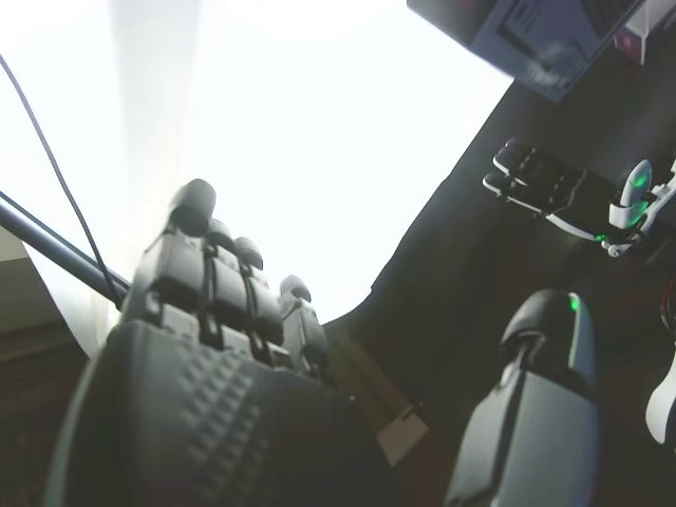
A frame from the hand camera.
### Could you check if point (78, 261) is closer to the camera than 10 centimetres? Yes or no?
no

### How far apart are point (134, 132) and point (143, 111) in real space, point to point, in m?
~0.016 metres

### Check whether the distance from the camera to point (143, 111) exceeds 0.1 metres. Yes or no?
yes

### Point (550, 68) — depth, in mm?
~162 millimetres

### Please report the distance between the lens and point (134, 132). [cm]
~21.7 centimetres

